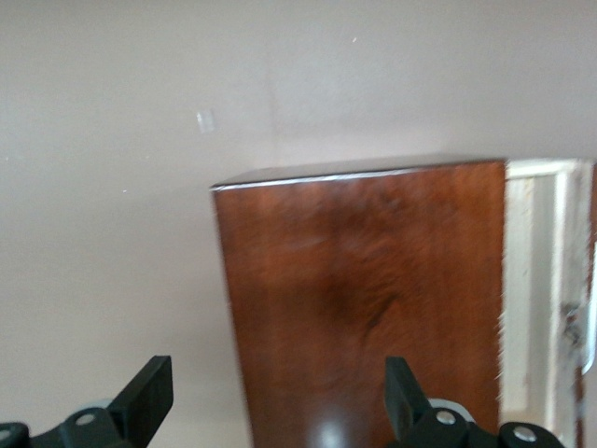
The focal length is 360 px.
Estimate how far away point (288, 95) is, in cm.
50.0
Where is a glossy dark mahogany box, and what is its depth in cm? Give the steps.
Location: (361, 263)
Endpoints: (232, 316), (501, 293)
Size in the image = √((501 − 232)² + (316 − 293)²) = 270 px
True size ≈ 25.1 cm
Depth = focal length × true size / size in the image = 360 × 25.1 / 270 = 33.5 cm
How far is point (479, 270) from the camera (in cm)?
32.4
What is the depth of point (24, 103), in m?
0.522
